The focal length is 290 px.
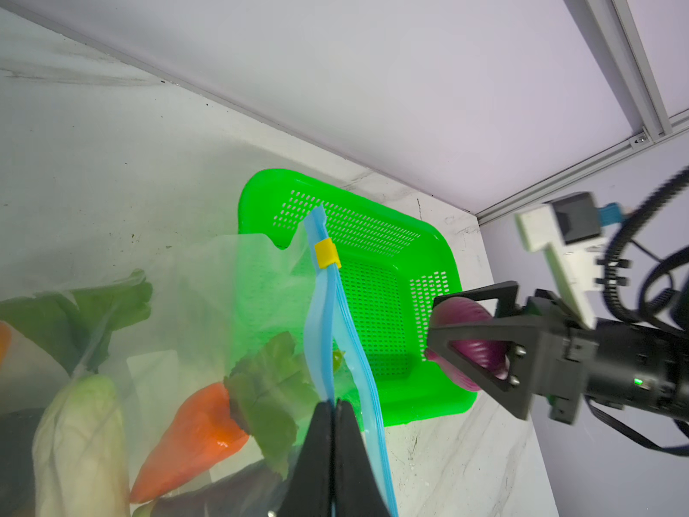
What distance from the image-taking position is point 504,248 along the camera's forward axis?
2.728ft

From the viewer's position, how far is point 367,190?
0.58 metres

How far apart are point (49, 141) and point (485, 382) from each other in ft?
1.49

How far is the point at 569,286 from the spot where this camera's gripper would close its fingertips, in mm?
202

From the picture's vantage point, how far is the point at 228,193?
390 mm

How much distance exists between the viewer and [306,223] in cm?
12.2

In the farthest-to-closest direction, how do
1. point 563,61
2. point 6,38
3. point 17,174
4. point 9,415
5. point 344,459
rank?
point 563,61 → point 6,38 → point 17,174 → point 9,415 → point 344,459

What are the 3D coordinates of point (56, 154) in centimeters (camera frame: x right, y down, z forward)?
(-29.4, -10.0, 28.4)

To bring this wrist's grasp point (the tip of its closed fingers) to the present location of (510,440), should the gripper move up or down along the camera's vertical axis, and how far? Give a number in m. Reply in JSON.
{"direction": "down", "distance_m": 0.298}

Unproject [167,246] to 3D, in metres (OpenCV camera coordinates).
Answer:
(-0.201, -0.013, 0.322)

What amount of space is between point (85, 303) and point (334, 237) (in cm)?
30.5

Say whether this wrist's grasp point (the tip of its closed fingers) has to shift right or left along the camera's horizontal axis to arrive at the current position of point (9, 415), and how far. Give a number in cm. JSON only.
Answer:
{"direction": "left", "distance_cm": 24.5}

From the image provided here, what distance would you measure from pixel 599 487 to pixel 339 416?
880mm

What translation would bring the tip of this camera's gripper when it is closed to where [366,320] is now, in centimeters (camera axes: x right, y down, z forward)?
(3.8, 4.3, 37.8)

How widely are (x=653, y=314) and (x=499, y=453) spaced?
0.48 m

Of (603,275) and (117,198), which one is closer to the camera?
(603,275)

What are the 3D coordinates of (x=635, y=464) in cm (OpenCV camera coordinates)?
(58.2, 38.4, 60.9)

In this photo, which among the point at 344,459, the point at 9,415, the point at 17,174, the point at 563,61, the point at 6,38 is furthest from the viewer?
the point at 563,61

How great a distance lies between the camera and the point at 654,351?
20.8 centimetres

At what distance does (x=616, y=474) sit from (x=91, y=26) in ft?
3.77

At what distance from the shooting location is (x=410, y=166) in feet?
2.12

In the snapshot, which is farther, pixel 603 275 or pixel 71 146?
pixel 71 146

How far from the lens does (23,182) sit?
262 mm

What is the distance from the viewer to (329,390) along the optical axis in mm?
93

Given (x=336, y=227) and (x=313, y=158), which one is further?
(x=313, y=158)

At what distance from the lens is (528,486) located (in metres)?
0.60

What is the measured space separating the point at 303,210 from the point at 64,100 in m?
0.28
